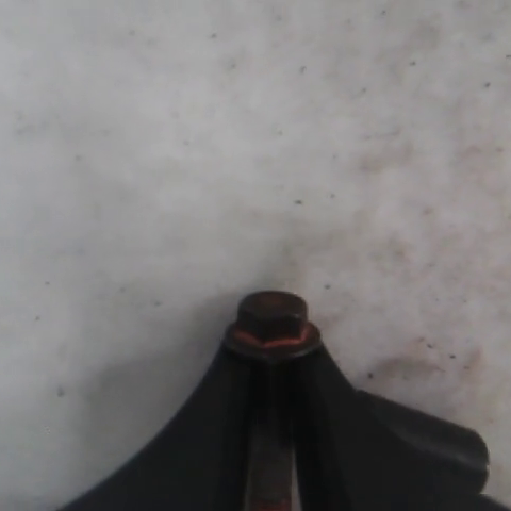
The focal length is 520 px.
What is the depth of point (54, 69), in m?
0.102
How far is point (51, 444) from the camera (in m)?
0.113
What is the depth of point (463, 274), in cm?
13.2
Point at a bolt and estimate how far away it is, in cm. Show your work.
Location: (272, 323)
Endpoints: (226, 335), (308, 319)
Apparent size = √((308 − 226)² + (335 − 319)²) = 84 px
Physical size ≈ 1.8 cm
Distance = focal length × physical size ÷ apparent size = 520 × 1.8 ÷ 84 = 11.1 cm
